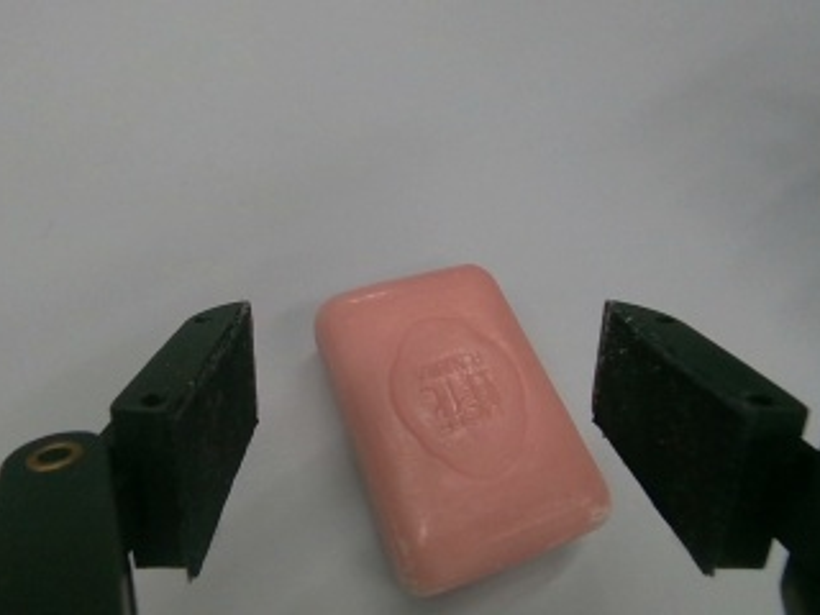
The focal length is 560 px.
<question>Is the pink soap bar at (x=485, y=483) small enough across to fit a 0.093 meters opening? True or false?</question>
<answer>true</answer>
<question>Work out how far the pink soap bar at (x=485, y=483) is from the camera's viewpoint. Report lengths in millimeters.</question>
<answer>124 millimeters</answer>
